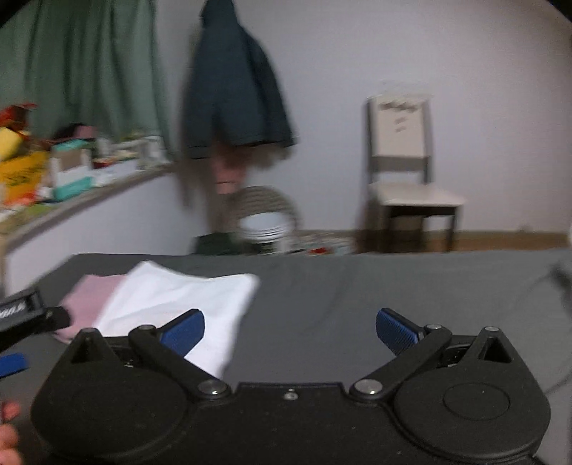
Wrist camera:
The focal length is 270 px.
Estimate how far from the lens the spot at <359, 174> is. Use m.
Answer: about 1.51 meters
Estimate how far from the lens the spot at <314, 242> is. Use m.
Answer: about 1.50 meters
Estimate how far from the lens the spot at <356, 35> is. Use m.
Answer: about 1.14 meters
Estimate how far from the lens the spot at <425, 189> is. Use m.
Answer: about 1.29 meters
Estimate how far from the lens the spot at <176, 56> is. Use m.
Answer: about 1.07 meters
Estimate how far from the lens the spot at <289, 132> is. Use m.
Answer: about 1.34 meters
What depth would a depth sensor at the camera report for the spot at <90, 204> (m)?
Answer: about 0.69 meters
